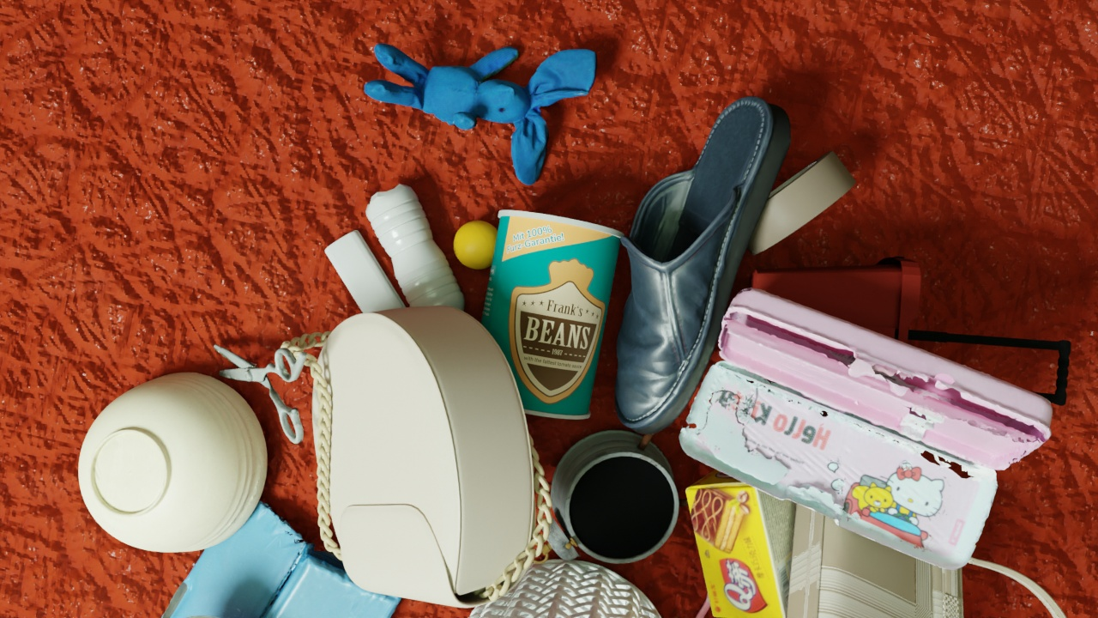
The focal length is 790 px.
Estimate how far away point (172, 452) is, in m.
0.597
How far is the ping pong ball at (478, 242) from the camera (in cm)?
64.6
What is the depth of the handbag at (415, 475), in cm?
56.9
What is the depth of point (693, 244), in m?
0.550
